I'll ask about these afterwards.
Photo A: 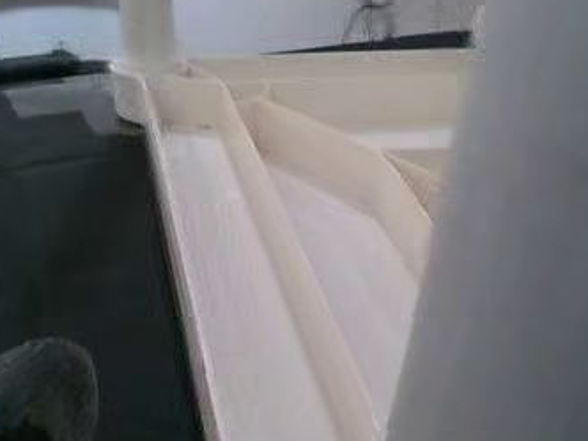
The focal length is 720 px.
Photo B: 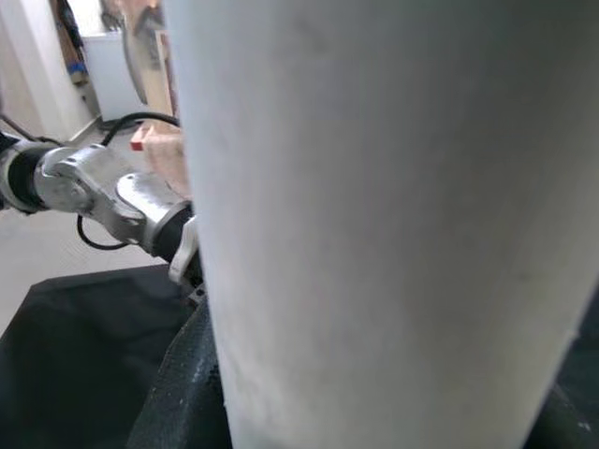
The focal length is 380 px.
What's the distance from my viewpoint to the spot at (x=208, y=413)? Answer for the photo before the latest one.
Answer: 0.23 m
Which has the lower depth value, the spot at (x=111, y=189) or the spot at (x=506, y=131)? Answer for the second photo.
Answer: the spot at (x=506, y=131)
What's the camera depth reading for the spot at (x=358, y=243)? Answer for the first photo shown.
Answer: 0.34 m
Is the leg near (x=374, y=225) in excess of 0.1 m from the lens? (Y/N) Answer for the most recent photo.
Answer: N
